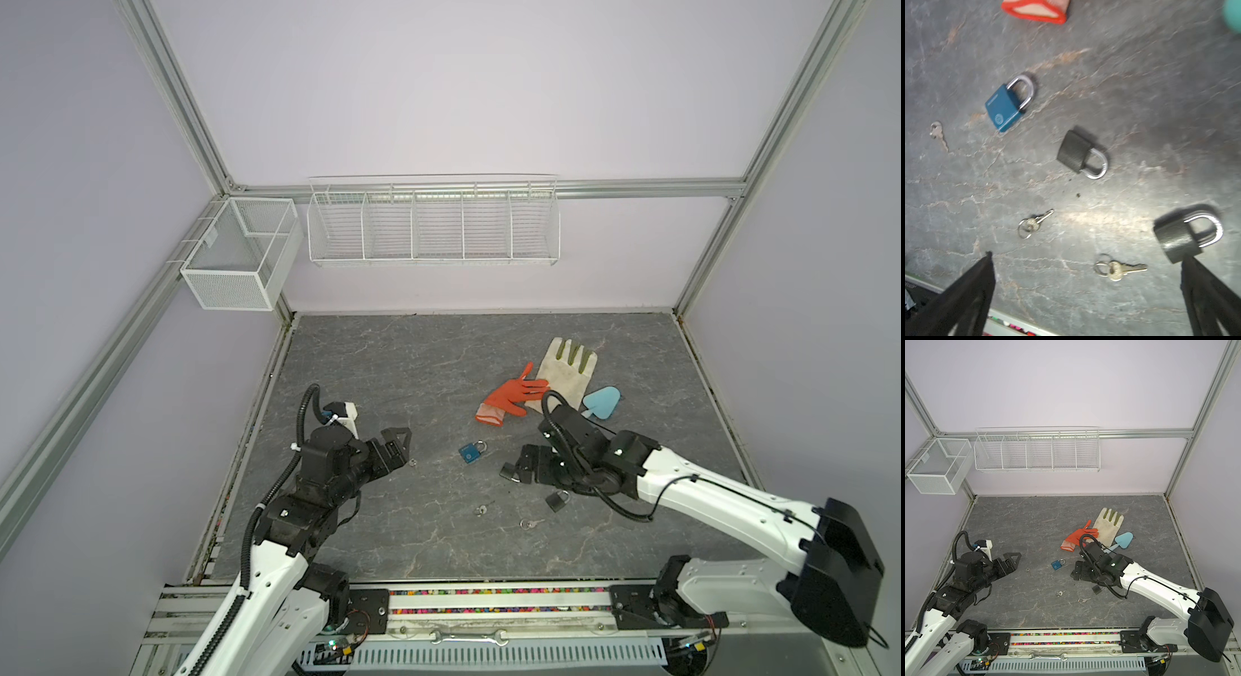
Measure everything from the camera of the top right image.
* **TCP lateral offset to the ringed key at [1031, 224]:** 6.3 cm left
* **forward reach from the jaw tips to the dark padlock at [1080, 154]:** 10.6 cm
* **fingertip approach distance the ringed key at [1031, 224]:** 10.9 cm
